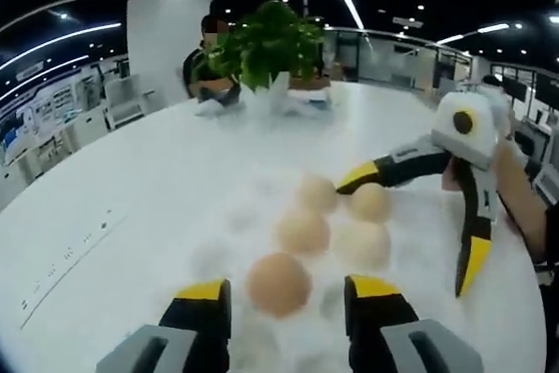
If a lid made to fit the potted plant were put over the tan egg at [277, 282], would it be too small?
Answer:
No.
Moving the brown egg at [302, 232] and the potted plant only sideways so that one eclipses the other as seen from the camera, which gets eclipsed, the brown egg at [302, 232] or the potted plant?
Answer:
The potted plant.
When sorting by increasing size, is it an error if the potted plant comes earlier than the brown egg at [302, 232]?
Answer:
Yes.
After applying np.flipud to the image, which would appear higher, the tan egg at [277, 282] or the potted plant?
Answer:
The tan egg.
